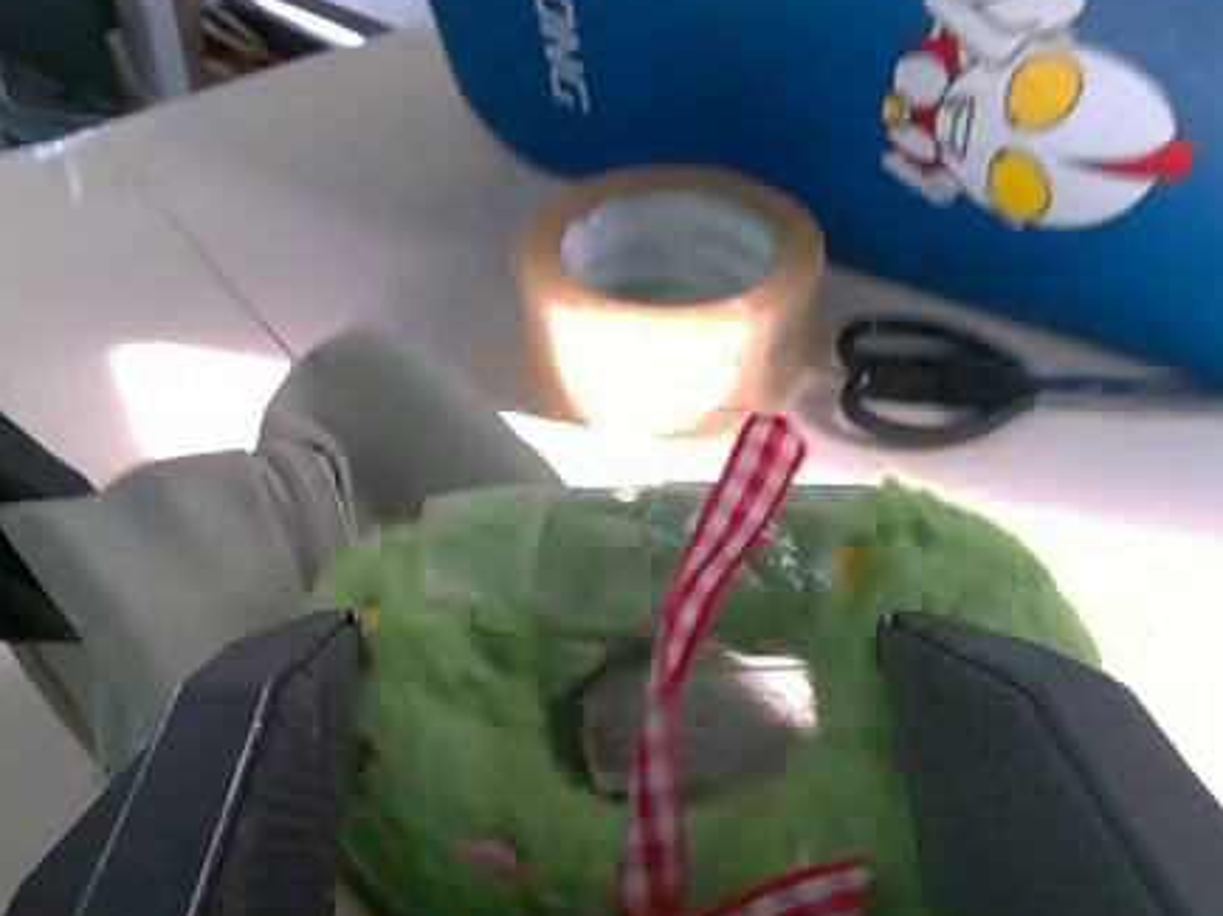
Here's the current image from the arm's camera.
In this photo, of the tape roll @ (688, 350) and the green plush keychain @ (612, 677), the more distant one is the tape roll.
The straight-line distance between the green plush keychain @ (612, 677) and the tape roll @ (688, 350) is 26.7 cm.
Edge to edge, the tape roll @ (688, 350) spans 9.3 cm.
